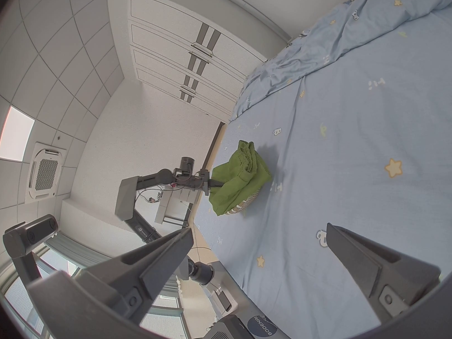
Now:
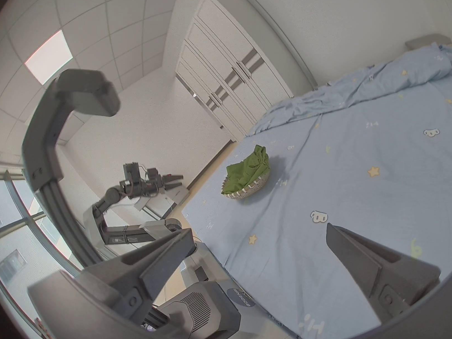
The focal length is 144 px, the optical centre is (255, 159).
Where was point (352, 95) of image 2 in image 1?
[336, 43]
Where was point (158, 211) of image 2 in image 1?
[177, 216]
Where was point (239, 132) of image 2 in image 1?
[225, 114]
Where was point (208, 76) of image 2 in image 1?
[170, 71]
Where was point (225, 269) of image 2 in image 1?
[244, 292]
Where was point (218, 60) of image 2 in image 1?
[172, 51]
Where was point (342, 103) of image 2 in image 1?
[326, 56]
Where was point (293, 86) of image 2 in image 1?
[263, 49]
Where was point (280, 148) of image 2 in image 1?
[267, 134]
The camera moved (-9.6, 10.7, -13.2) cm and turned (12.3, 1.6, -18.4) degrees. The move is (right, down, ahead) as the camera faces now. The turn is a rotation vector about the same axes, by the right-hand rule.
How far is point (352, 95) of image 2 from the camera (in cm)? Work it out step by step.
Same point in image 1: (336, 43)
Lens distortion: too large to triangulate
Depth by eye ≈ 64.0 cm
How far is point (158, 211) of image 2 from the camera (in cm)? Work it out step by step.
Same point in image 1: (177, 216)
Lens distortion: too large to triangulate
Depth by eye ≈ 287.4 cm
